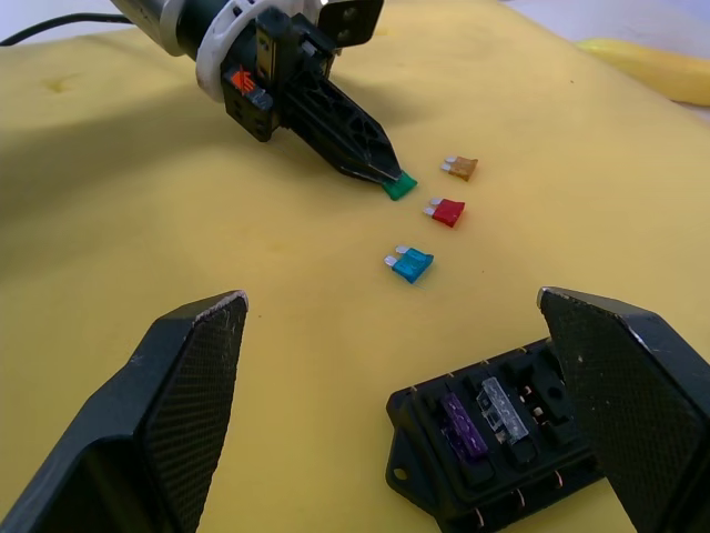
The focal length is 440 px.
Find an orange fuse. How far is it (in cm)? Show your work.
Position in the image: (462, 167)
Edge pixels: (446, 159), (473, 171)
Span in the image = √((473 - 446)² + (171 - 159)²) = 30 px
True span ≈ 1.9 cm
Distance from the camera = focal length × true span / span in the image = 440 × 1.9 / 30 = 27.9 cm
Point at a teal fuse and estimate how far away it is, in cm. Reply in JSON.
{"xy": [409, 263], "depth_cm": 22.2}
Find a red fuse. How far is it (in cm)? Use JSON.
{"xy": [446, 212], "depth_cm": 25.2}
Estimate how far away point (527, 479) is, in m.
0.14
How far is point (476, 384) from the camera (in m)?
0.15
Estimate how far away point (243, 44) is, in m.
0.23
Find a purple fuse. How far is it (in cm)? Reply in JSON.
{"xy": [464, 423], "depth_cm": 14.4}
